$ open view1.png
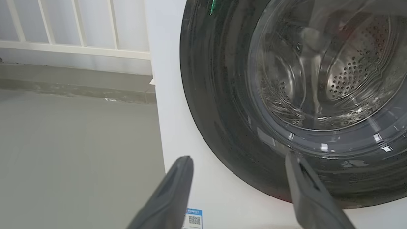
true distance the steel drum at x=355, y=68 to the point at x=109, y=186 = 72.7 cm.
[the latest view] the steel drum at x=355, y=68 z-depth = 34.5 cm.
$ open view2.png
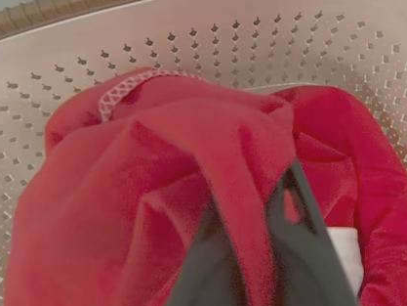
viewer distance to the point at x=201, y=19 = 23.4 cm.
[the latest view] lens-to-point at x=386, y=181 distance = 25.5 cm.
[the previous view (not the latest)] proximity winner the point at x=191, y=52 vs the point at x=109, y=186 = The point at x=191, y=52.
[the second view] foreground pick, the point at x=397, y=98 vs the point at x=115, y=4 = The point at x=115, y=4.
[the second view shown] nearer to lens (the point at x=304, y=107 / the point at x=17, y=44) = The point at x=17, y=44.
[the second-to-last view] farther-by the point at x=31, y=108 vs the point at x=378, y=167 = 91.9 cm.
